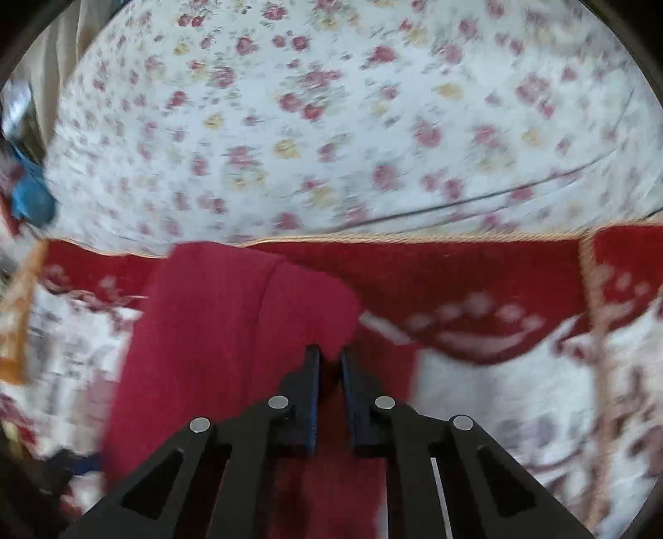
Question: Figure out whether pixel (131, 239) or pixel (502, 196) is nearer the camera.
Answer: pixel (502, 196)

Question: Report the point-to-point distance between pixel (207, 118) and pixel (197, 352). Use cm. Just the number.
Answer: 27.2

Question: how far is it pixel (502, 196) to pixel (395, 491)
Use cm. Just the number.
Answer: 26.7

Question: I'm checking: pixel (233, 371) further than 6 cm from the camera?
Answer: Yes.

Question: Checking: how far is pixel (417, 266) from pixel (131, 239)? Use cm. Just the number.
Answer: 45.8

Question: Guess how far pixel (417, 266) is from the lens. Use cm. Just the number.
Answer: 22.7

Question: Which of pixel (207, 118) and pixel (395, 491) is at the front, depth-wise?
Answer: pixel (395, 491)

